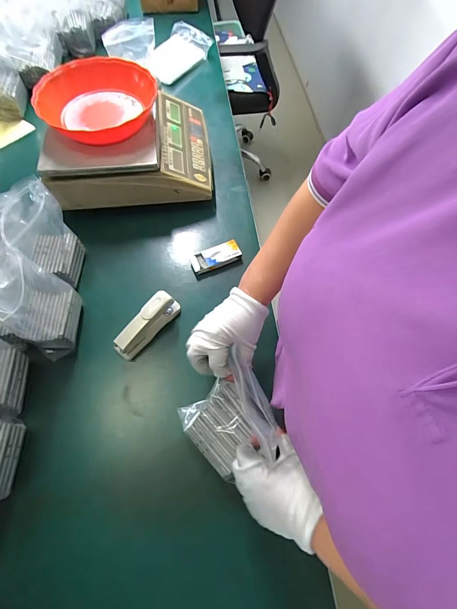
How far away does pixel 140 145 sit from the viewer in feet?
1.87

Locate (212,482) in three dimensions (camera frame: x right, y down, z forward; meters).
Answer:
(-0.023, 0.253, 0.445)

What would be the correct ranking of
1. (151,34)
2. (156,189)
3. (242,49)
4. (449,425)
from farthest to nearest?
(242,49)
(151,34)
(156,189)
(449,425)

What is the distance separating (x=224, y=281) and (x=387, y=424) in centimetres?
42.1

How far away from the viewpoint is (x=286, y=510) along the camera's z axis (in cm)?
32.3

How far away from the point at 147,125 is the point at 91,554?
0.69m

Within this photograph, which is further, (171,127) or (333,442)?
(171,127)

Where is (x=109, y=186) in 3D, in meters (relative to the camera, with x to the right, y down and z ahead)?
(-0.216, -0.214, 0.571)

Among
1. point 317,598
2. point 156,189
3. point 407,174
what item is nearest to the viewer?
point 407,174

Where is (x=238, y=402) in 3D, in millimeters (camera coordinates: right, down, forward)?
(14, 137, 439)

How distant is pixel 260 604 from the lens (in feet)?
1.32

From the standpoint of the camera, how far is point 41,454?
1.469 ft

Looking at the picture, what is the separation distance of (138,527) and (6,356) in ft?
1.00

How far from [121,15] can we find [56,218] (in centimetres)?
83.7

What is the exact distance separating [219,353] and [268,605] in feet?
1.08

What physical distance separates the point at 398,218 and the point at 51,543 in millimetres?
545

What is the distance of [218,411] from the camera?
0.43 metres

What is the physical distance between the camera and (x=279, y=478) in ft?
1.11

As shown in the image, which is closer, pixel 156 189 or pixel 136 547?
pixel 136 547

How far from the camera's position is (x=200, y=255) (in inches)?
22.91

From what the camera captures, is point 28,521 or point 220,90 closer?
point 28,521

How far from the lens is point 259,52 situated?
3.378 feet

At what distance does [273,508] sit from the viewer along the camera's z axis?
331 millimetres
